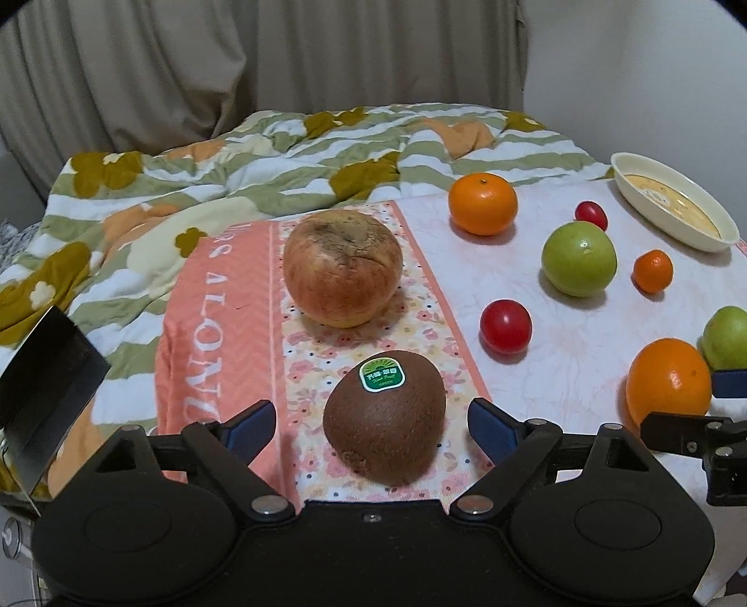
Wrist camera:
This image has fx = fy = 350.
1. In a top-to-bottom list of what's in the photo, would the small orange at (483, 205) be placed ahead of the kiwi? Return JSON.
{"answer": "yes"}
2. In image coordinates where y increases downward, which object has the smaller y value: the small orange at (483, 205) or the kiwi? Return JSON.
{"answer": "the small orange"}
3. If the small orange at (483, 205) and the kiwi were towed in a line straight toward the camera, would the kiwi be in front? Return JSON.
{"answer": "yes"}
